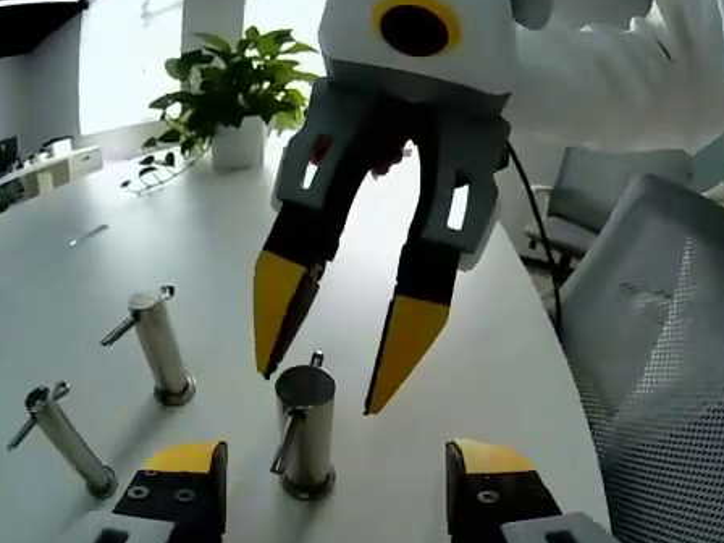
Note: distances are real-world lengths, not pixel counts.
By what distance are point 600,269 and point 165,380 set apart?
0.336 m

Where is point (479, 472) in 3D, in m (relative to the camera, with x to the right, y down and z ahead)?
(0.036, 0.058, 0.084)

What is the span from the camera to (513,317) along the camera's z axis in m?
0.274

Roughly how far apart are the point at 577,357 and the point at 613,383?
1.78 inches

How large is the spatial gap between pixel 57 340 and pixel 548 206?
2.152m

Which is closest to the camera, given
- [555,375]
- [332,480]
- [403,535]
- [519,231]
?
[403,535]

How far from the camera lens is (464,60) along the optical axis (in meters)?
0.101

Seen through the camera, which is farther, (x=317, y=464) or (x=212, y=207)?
(x=212, y=207)

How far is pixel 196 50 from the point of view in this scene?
59.4cm

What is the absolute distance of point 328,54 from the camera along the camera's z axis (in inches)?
4.44

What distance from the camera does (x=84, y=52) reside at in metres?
2.352

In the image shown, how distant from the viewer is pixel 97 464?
98 millimetres

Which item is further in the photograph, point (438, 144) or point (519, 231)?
point (519, 231)

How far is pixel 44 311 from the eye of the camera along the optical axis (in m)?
0.211

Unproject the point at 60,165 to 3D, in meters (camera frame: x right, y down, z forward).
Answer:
(-2.643, -1.031, 2.058)

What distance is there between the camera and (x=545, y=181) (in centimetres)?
207.4

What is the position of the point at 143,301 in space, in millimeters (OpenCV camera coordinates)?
(-103, 13, 138)

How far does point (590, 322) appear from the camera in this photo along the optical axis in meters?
0.244

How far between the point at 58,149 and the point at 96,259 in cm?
365.3

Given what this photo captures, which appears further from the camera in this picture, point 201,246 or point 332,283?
point 201,246

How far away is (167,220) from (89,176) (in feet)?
2.411

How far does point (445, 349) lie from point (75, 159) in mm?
3314

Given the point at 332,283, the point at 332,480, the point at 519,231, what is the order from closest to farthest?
the point at 332,480
the point at 332,283
the point at 519,231
